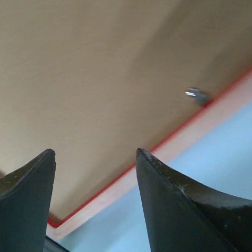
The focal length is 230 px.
**Question:** Project the fingertip-to-board located at [55, 78] vector onto the approach axis: how long is it?
A) 5.4 centimeters
B) 11.7 centimeters
C) 7.9 centimeters
D) 3.6 centimeters
**Answer:** C)

**Question:** Sideways move to line up with the board located at [55, 78], please.
A) right 3.6 centimeters
B) left 3.6 centimeters
**Answer:** B)

